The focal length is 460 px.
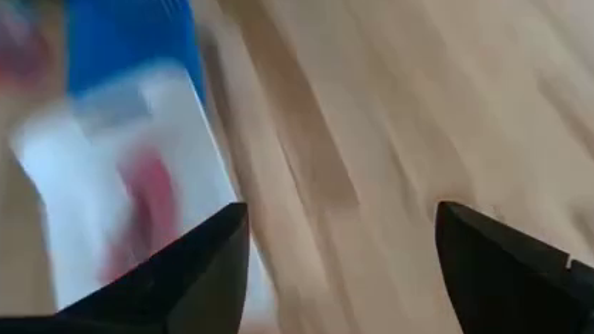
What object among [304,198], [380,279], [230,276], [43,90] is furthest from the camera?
[43,90]

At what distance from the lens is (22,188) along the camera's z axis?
418 mm

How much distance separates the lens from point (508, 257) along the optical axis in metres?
0.075

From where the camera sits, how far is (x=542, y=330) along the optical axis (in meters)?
0.067

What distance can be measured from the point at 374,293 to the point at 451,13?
0.891ft

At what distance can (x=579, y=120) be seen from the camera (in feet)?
1.184

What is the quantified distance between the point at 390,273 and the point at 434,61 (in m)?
0.194

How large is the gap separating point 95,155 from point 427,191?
0.895 ft

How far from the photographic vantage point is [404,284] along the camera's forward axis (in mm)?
330

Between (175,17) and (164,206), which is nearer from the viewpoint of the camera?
(164,206)

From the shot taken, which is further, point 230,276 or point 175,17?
point 175,17

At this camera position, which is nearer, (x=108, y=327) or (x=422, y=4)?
(x=108, y=327)

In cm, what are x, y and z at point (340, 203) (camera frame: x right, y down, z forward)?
(3.4, 2.9, 36.4)

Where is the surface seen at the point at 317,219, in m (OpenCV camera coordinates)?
(0.016, 0.041, 0.362)

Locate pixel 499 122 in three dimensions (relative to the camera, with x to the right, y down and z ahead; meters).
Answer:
(0.166, -0.036, 0.372)

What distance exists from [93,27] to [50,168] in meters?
0.147

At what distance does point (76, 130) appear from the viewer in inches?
14.16

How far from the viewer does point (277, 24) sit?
0.456m

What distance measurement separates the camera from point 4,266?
0.387 m

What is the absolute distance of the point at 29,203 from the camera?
1.346 feet

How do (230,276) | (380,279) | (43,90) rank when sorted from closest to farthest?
(230,276) < (380,279) < (43,90)

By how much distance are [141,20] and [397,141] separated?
0.257m

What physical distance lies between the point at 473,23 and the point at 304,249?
261 millimetres
